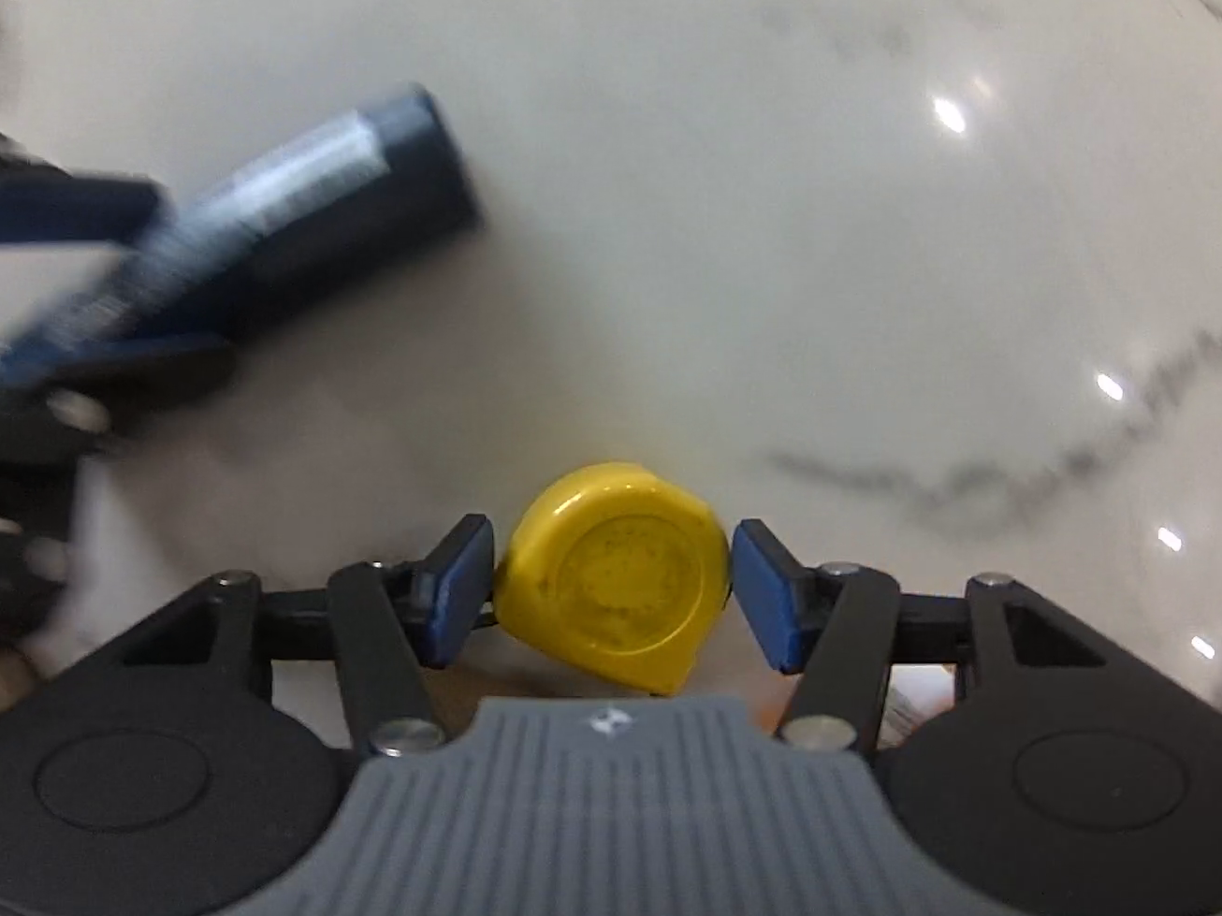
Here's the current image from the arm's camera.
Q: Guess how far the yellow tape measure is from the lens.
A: 5 inches
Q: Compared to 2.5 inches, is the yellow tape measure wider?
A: Nope
